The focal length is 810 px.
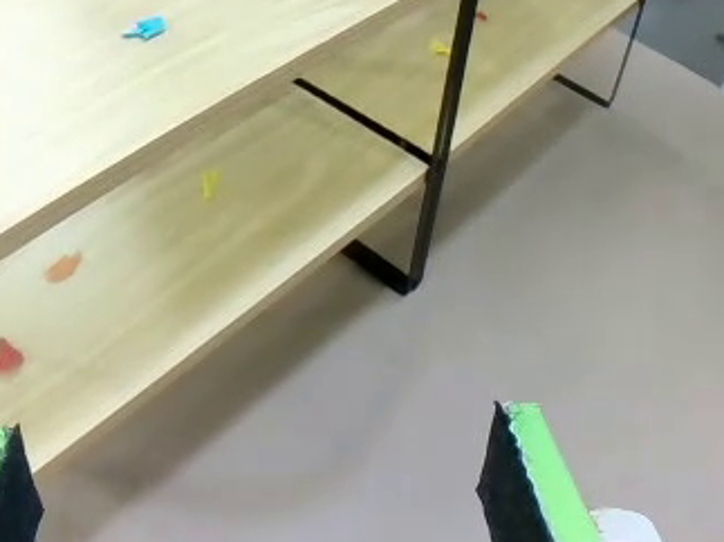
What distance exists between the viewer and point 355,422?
0.663 m

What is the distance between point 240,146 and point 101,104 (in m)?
0.262

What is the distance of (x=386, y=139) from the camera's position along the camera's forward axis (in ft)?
2.134

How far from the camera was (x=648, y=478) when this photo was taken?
65.2 cm

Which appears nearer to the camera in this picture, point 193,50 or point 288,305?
point 193,50

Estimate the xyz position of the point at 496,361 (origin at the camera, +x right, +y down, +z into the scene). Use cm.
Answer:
(12.0, 8.1, 71.5)

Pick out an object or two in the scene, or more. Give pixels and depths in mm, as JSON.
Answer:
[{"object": "shelves", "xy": [101, 110], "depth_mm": 369}]

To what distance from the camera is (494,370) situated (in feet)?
2.322

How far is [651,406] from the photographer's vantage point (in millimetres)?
698

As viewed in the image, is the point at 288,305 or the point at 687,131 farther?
the point at 687,131

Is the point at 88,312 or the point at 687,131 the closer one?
the point at 88,312

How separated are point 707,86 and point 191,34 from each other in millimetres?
845

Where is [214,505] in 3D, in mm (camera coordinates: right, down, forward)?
(-110, 181, 601)

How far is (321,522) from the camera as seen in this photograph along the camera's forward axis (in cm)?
60.3

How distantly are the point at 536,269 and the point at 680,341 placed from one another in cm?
15.9

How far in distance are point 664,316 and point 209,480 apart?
1.501 ft

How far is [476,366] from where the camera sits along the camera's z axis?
71.0 cm

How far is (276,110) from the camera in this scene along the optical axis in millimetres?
663
